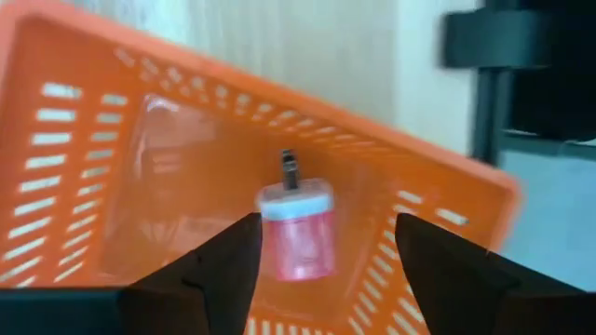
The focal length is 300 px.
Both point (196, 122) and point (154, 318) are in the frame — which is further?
point (196, 122)

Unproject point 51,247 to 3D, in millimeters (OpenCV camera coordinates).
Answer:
(-80, 25, 97)

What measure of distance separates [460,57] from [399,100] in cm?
3.5

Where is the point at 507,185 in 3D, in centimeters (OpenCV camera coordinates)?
(6.5, 0.5, 9.4)

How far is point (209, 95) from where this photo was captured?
0.100 meters

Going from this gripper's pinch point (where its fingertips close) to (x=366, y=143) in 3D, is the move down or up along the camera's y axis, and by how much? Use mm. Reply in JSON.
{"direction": "up", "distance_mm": 28}

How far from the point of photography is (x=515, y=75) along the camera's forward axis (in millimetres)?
144

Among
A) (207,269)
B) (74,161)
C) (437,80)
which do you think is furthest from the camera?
(437,80)

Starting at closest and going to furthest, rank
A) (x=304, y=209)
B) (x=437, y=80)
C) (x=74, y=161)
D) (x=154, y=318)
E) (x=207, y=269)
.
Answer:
(x=154, y=318) → (x=207, y=269) → (x=74, y=161) → (x=304, y=209) → (x=437, y=80)

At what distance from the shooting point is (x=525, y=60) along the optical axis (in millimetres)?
139

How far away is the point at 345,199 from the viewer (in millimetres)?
144

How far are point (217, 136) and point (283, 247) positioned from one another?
54 millimetres

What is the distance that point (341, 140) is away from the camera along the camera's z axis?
10.7 cm

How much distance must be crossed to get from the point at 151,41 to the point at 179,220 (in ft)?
0.270

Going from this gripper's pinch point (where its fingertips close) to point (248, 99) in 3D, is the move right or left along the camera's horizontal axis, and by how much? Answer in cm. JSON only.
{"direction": "left", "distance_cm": 2.5}

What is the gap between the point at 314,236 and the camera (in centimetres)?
12.2

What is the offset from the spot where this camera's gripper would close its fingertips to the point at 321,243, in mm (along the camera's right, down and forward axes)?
(-1, 11, 15)

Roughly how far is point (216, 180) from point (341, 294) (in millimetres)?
86

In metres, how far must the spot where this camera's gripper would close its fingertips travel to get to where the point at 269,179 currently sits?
0.038

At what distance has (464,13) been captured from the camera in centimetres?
13.6

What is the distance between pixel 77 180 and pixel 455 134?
0.159 m

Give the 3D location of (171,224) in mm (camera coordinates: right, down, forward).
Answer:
(-56, 24, 131)

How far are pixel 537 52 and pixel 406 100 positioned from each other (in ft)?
0.217

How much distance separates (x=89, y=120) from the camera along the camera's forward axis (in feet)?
0.313

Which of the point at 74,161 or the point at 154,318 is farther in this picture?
the point at 74,161

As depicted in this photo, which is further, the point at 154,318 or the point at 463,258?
the point at 463,258

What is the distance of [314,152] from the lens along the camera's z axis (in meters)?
0.137
